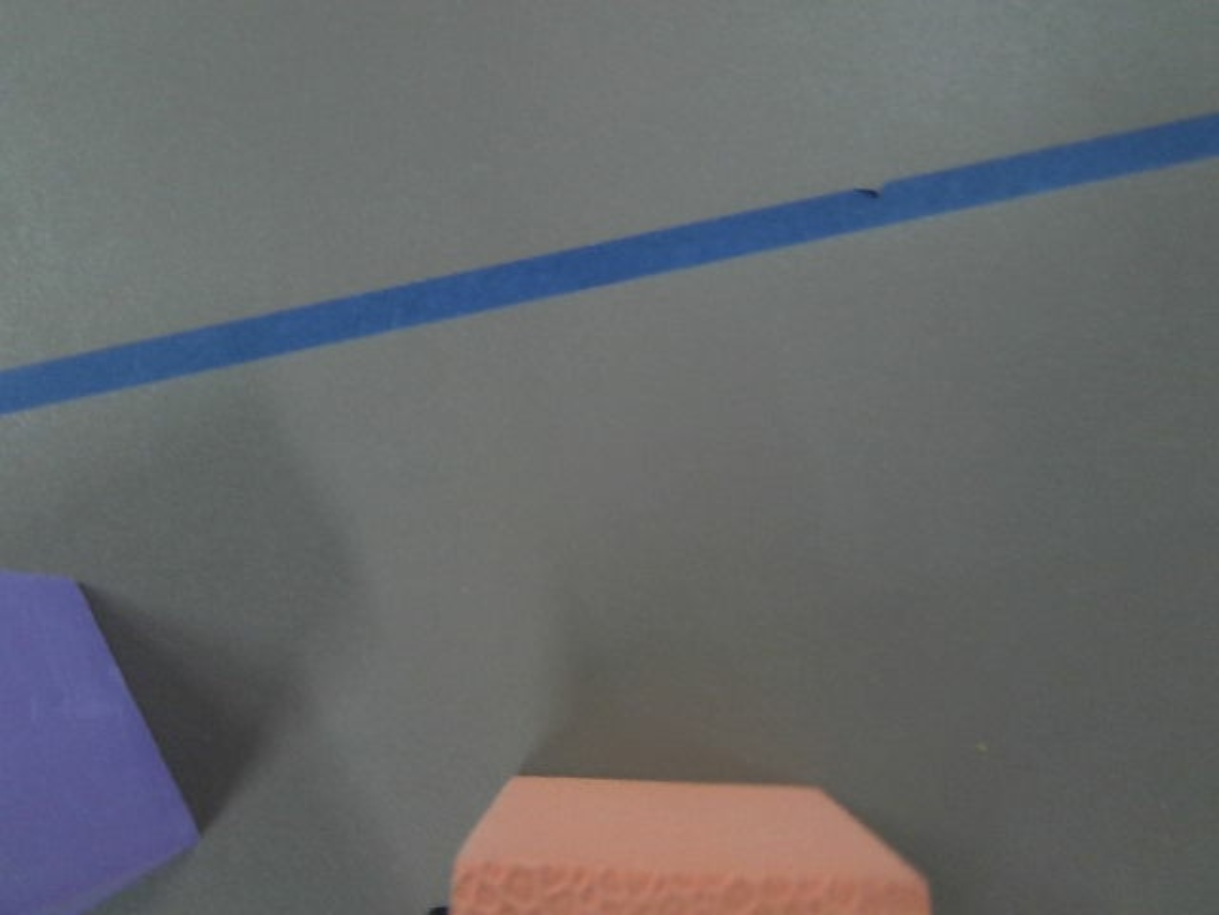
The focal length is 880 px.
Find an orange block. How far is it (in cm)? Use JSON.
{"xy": [560, 847], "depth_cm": 12.7}
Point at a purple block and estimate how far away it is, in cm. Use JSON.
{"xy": [96, 814], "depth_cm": 14.9}
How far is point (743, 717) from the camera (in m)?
0.180
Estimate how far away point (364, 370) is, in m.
0.194
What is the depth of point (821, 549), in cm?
18.5
